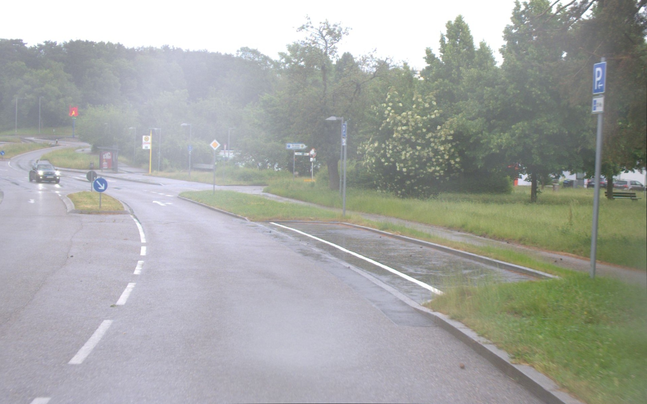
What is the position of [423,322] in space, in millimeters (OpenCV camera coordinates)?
(1098, 1326, 12418)

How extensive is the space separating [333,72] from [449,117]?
9599 millimetres

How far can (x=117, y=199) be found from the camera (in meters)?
53.4

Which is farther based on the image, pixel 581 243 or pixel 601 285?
pixel 581 243

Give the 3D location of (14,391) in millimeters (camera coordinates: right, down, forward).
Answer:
(-2213, 1389, 8329)

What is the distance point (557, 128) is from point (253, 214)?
1463 cm

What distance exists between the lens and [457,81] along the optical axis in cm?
5934

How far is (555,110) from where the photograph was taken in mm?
49095

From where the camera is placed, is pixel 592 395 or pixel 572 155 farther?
pixel 572 155

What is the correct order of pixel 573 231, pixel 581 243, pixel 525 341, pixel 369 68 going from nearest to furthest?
pixel 525 341
pixel 581 243
pixel 573 231
pixel 369 68

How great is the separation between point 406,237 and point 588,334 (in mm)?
17923

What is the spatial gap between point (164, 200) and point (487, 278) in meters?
45.3

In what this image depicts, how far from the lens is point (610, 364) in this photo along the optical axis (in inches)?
348

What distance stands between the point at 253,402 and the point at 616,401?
2413mm

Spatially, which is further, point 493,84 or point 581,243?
point 493,84

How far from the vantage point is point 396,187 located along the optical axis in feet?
168

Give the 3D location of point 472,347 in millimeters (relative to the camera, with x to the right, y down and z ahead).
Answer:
(1370, 1350, 10449)

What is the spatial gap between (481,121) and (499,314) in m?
38.5

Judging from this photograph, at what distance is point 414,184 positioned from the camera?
169 feet

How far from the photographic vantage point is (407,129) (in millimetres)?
49078

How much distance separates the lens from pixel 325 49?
59483mm

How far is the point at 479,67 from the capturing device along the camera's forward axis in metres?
60.6

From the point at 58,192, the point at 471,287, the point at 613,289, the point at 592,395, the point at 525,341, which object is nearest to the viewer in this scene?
the point at 592,395
